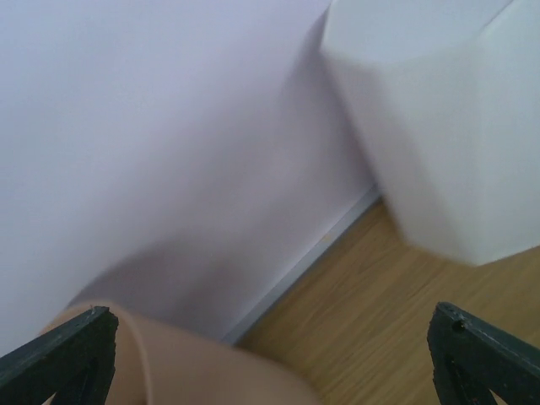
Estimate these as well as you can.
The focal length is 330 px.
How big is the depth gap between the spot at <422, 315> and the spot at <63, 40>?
15 cm.
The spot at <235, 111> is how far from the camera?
35 cm.
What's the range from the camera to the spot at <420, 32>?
22 cm.
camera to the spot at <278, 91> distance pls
36 cm.
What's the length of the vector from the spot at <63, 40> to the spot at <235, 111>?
16 cm.
